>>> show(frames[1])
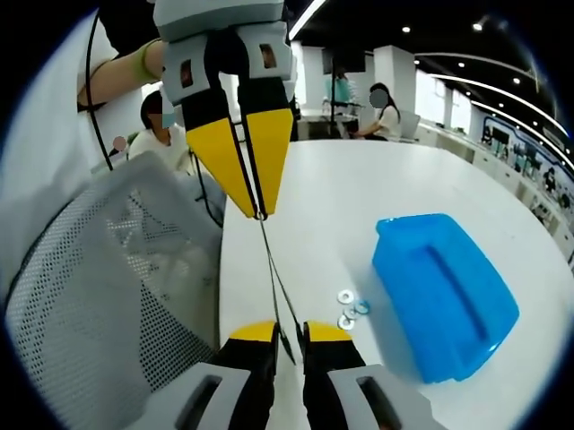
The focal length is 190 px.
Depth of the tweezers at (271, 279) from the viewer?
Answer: 0.194 m
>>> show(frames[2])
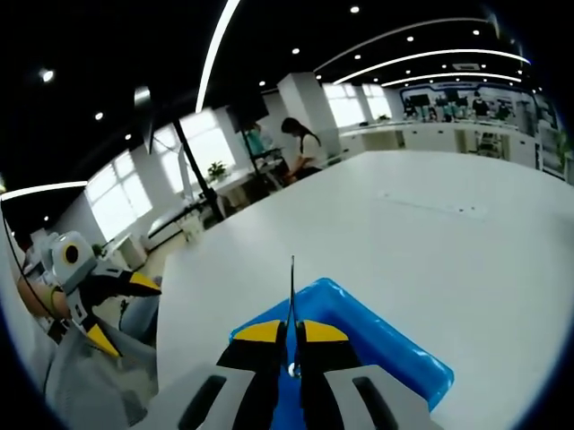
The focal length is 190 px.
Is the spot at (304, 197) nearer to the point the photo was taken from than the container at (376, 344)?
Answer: nope
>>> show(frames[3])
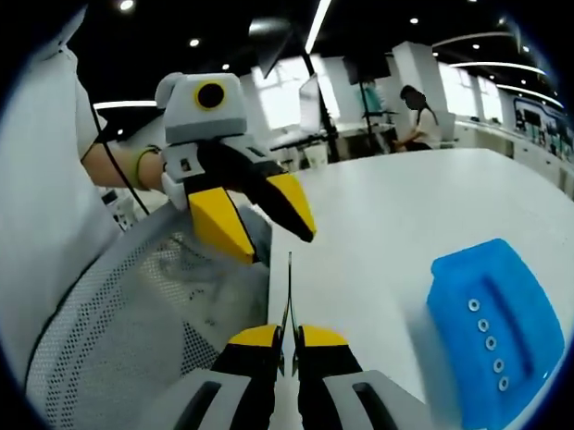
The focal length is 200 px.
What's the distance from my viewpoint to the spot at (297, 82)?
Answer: 3.505 m
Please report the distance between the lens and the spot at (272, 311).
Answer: 0.200 m
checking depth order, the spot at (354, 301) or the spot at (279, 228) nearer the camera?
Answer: the spot at (354, 301)
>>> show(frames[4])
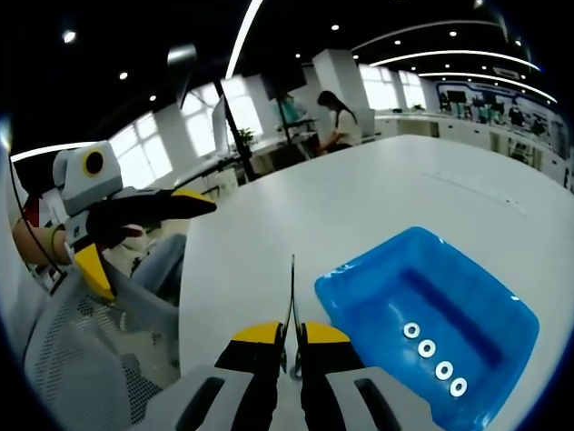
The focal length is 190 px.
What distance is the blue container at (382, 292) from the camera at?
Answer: 0.160 m
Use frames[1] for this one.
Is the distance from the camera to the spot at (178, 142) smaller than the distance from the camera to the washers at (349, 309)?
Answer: nope
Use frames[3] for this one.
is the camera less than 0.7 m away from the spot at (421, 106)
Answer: nope
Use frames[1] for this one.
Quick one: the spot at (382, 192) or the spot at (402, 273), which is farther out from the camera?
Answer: the spot at (382, 192)
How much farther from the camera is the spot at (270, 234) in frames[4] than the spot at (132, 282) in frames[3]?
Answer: 0.195 m
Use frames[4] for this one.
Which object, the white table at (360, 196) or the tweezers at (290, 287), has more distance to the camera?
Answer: the white table
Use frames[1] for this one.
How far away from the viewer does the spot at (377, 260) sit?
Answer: 0.189 m
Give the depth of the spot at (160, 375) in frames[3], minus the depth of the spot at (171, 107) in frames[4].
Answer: -3.046 m
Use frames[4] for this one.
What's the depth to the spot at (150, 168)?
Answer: 3.402 m
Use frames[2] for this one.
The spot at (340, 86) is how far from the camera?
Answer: 4.160 m
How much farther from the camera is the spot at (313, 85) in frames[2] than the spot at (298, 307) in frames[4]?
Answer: 3.098 m
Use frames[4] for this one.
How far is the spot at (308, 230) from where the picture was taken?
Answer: 0.307 m
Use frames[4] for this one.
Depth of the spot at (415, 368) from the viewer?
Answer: 0.084 m
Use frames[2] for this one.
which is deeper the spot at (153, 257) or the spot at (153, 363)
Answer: the spot at (153, 257)
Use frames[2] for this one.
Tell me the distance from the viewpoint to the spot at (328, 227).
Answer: 0.396 m
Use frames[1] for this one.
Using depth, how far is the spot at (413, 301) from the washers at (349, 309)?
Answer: 0.060 m
